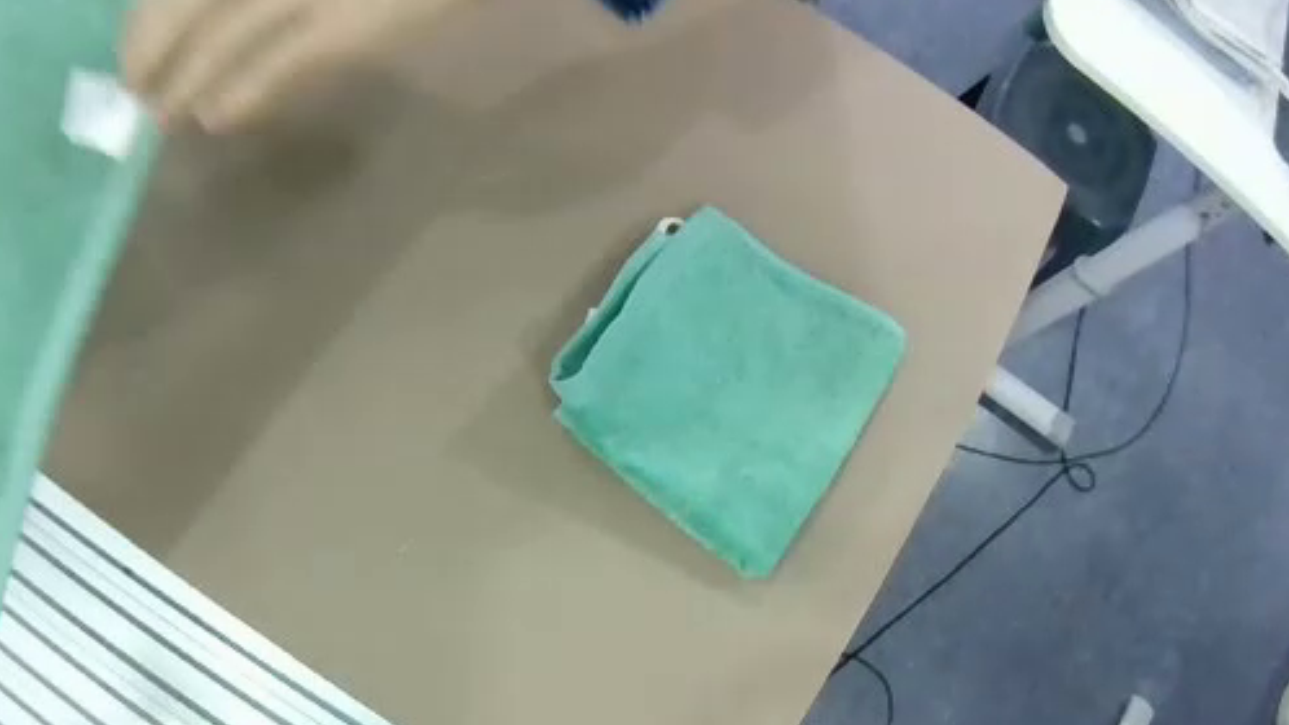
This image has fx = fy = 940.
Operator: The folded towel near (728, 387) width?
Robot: 18.0 centimeters.
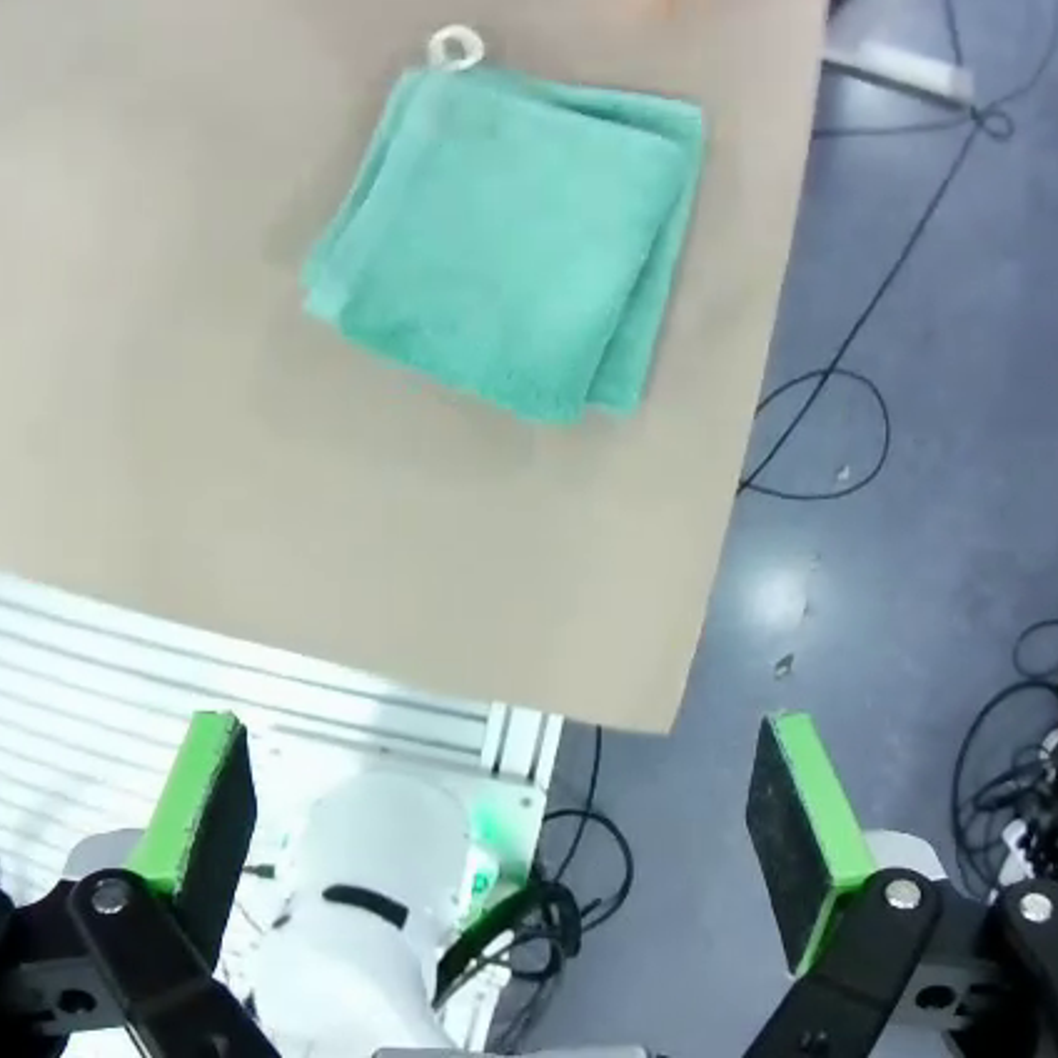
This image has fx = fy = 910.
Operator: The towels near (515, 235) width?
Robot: 19.2 centimeters.
